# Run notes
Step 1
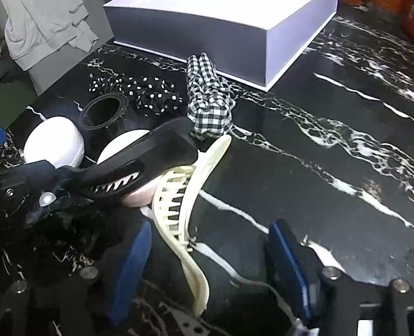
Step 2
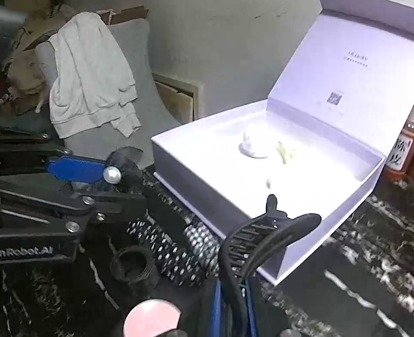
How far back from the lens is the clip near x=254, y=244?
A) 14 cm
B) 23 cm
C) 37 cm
A
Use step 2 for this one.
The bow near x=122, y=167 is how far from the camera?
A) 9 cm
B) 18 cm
B
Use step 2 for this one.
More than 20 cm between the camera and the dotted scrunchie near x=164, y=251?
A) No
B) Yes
B
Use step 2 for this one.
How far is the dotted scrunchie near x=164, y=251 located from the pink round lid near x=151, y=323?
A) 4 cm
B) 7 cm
B
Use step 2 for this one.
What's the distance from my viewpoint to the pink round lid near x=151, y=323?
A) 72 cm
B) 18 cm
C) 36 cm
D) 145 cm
B
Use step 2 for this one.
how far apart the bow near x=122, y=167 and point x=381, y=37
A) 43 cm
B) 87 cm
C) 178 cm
A
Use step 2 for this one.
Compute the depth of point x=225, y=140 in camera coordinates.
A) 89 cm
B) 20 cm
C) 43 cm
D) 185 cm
C
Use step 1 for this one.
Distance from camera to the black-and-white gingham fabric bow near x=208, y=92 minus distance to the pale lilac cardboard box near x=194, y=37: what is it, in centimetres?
-3 cm
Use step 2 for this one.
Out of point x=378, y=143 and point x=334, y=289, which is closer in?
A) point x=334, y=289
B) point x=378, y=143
A
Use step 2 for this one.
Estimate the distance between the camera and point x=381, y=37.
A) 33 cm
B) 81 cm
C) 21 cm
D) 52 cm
A
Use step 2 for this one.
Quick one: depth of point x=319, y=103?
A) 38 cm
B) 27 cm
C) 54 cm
A
